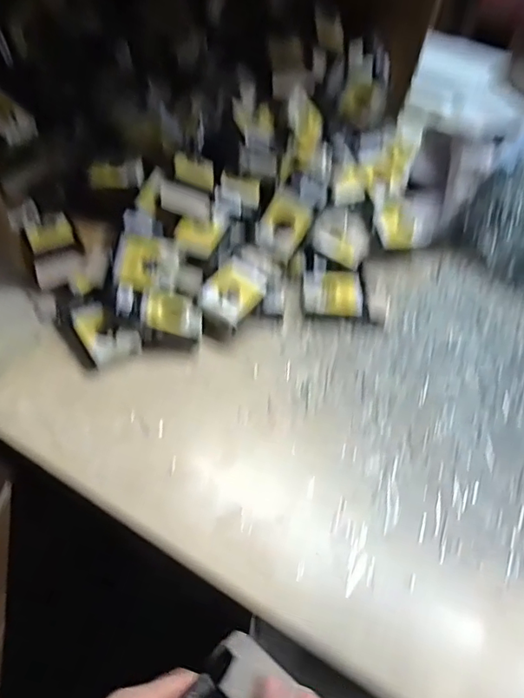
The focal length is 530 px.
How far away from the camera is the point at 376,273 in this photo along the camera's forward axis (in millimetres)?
639

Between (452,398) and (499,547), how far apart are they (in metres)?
0.150

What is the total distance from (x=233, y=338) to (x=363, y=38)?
0.492 m

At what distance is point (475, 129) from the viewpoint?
61.8 cm

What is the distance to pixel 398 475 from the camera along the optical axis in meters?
0.476

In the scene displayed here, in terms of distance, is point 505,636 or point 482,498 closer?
point 505,636

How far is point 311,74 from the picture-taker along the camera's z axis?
715mm

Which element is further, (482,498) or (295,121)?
(295,121)

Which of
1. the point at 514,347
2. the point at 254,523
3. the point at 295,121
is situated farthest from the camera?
the point at 295,121

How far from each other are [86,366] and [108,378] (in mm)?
28

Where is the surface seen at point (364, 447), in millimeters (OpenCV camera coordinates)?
(95, 91, 492)

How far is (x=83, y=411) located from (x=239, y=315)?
17.8cm

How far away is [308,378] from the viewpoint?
53.6cm

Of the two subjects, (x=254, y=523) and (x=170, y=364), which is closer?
(x=254, y=523)

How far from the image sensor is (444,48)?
3.976 feet

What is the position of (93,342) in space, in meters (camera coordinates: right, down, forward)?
(-0.163, -0.006, 0.514)

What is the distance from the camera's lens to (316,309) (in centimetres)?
58.0

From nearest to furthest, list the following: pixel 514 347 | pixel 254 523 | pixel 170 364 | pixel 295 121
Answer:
pixel 254 523 < pixel 170 364 < pixel 514 347 < pixel 295 121

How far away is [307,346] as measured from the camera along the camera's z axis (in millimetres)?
565

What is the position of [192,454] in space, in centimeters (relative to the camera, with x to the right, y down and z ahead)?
(-6.2, 9.3, 46.8)

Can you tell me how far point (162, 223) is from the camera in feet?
1.924

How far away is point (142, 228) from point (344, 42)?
0.406 metres

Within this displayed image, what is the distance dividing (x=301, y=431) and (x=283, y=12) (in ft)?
2.006
